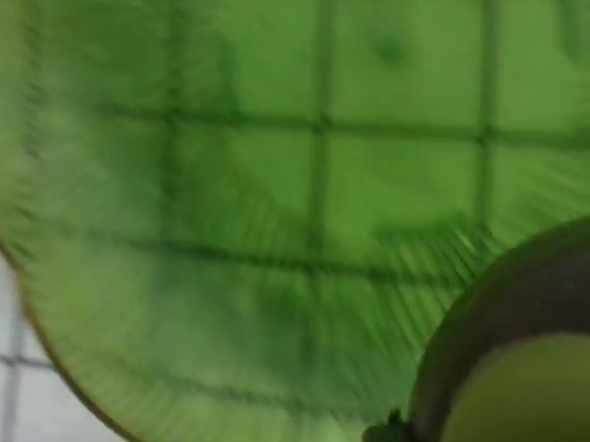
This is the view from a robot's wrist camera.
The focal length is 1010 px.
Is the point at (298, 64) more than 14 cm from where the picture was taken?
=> Yes
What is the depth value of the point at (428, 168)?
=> 30 cm
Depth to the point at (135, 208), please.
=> 32 cm
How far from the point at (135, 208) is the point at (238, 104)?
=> 5 cm
